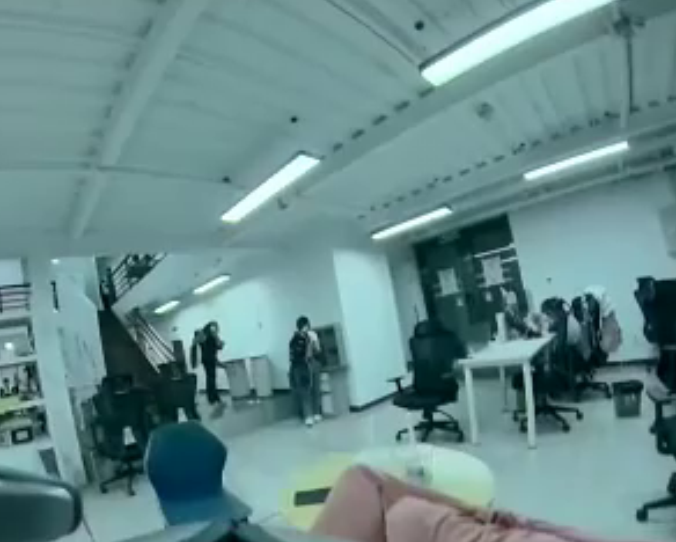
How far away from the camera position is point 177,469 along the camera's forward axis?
1370 mm

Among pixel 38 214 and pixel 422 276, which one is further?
pixel 422 276

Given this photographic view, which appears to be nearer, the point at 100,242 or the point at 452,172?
the point at 100,242

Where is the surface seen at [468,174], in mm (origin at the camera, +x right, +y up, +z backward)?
(1630, 1208, -4499)

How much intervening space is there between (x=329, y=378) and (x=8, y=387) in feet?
12.345

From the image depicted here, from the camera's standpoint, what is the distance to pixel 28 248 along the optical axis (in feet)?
8.585

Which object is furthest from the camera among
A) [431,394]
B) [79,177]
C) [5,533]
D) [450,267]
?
[450,267]

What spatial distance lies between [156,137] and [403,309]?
413.9 cm

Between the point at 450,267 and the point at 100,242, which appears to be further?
the point at 450,267

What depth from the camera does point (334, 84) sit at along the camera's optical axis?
2507 millimetres

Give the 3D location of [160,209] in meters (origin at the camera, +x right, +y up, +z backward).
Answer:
(-1.763, 0.699, -3.315)

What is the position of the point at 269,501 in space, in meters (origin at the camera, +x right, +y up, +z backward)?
(-0.441, -1.705, -2.189)

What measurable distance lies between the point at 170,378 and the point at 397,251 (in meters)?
3.875

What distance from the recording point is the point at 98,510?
74.24 inches

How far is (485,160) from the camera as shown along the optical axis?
14.117 feet

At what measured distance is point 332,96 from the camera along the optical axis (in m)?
2.630

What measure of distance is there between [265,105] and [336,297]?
263.8 cm

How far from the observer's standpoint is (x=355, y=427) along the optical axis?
3750 millimetres

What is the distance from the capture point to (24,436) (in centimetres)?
202.8

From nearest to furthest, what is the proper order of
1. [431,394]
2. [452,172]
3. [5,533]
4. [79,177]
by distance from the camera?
[5,533] → [79,177] → [431,394] → [452,172]

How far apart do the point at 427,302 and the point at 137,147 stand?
14.892 ft

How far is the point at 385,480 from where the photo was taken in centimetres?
58.3

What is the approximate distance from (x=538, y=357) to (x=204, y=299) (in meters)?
4.102
